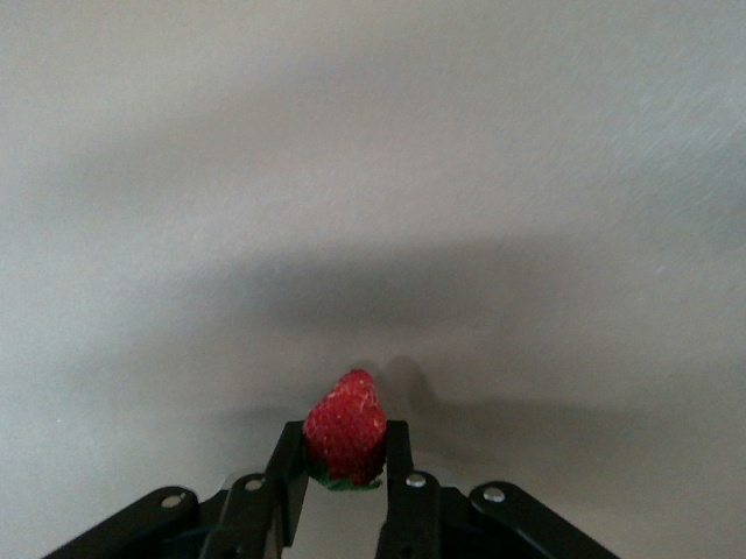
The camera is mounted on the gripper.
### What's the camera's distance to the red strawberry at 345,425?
Approximately 14.0 centimetres.

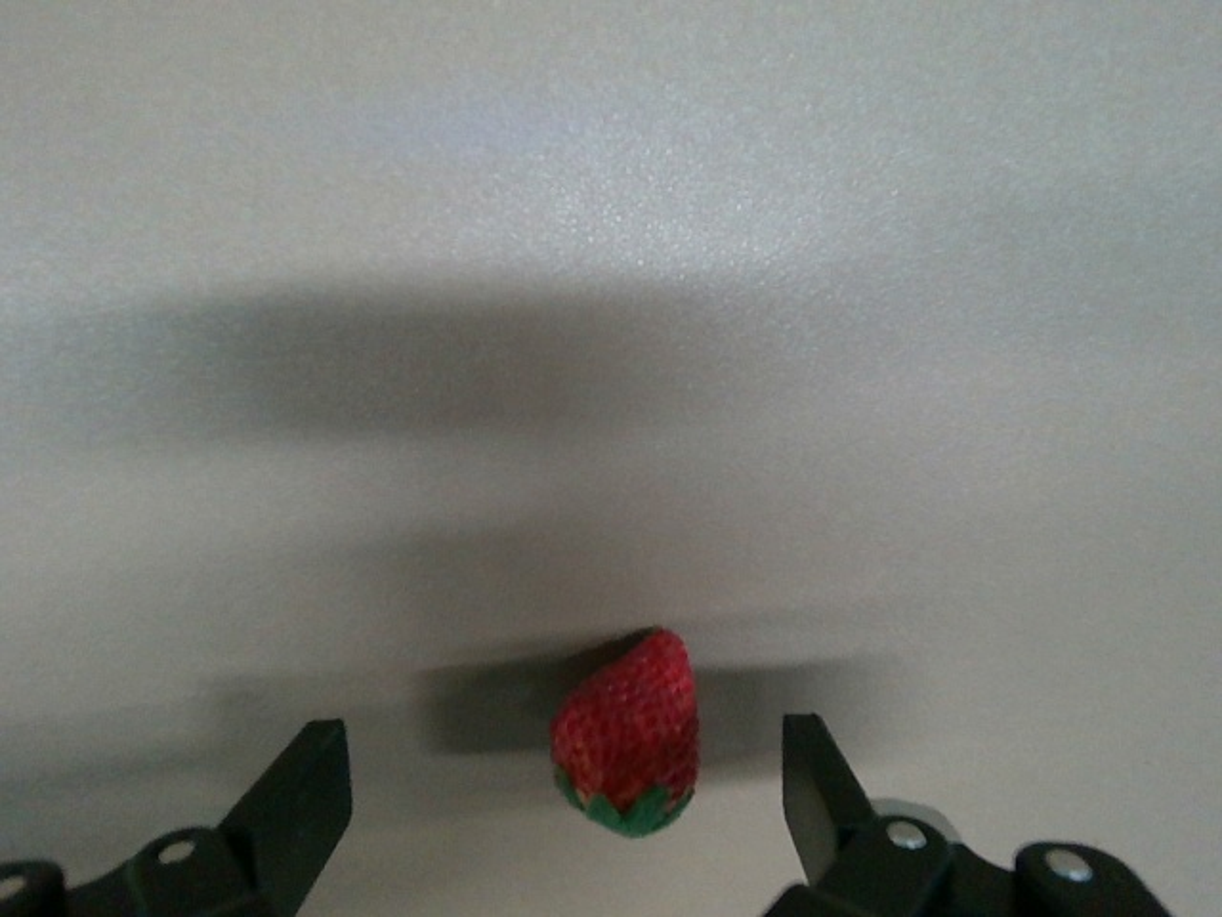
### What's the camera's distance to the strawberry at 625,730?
Approximately 13.9 centimetres.

